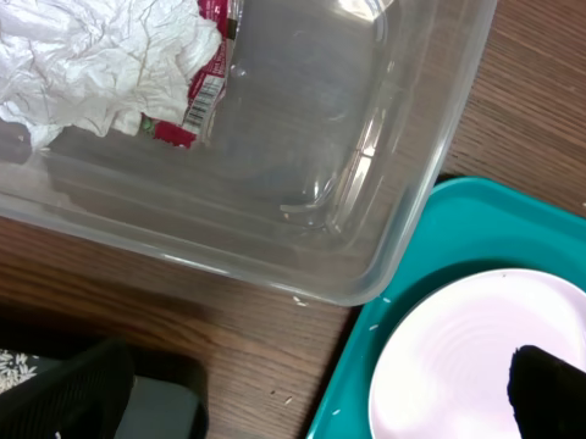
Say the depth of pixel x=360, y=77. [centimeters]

About 25.0 centimeters.

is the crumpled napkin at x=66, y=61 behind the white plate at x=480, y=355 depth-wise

No.

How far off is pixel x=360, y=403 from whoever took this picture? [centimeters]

About 29.0 centimeters.

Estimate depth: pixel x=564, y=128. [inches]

About 10.4 inches.

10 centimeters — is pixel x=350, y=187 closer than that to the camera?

No.

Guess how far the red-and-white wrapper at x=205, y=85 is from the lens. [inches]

About 8.4 inches.

